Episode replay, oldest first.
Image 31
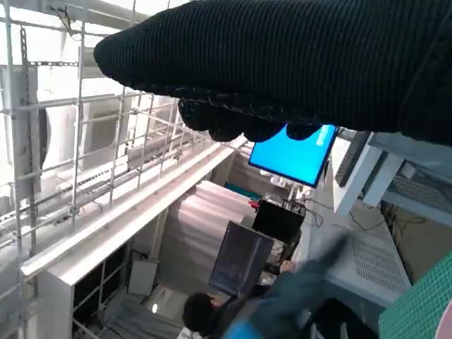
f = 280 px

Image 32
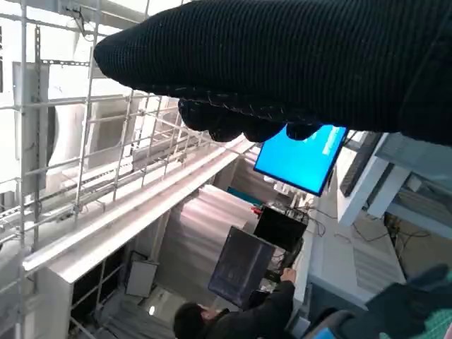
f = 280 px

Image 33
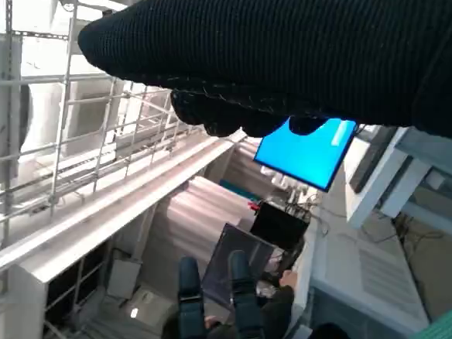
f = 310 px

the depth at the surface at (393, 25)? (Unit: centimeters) 5.1 cm
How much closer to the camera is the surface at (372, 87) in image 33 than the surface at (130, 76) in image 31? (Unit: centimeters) 2.1 cm
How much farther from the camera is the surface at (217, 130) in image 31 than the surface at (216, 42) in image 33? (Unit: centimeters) 4.2 cm
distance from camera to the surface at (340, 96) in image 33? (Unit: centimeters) 5.8 cm
